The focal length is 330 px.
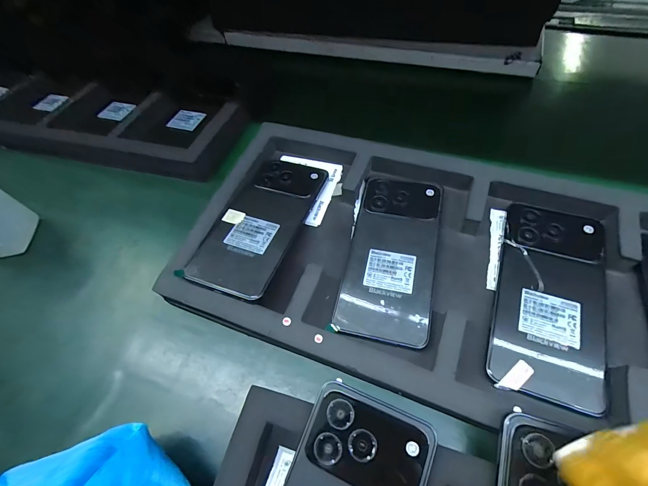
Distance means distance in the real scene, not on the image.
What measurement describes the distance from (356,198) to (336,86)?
251mm

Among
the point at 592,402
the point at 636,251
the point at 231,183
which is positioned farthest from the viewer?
the point at 231,183

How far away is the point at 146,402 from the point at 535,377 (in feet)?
0.964

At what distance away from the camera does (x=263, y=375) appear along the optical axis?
26.9cm

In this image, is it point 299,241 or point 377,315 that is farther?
point 299,241

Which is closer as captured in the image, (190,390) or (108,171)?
(190,390)

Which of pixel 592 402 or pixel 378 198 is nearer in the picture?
pixel 592 402

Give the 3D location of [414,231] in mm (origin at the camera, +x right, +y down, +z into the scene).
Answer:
(82, -10, 298)

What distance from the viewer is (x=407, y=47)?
1.529 feet

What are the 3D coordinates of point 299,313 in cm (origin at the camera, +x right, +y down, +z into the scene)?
(-1.9, 5.5, 26.0)

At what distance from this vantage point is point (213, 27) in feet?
1.747

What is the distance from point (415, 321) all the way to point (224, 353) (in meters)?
0.163

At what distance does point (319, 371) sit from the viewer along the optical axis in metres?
0.262

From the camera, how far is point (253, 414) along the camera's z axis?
0.226 m

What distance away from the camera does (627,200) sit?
27.3cm

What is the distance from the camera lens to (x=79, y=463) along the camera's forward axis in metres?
0.193

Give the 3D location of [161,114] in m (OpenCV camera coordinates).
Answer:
(-0.210, -0.166, 0.427)

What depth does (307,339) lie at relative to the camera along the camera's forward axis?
248 mm

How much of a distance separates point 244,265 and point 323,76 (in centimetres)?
33.5

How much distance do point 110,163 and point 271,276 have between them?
0.219 metres

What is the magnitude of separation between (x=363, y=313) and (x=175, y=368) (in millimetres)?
166

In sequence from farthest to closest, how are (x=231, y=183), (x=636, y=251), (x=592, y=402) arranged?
(x=231, y=183), (x=636, y=251), (x=592, y=402)

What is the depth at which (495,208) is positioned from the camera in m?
0.312
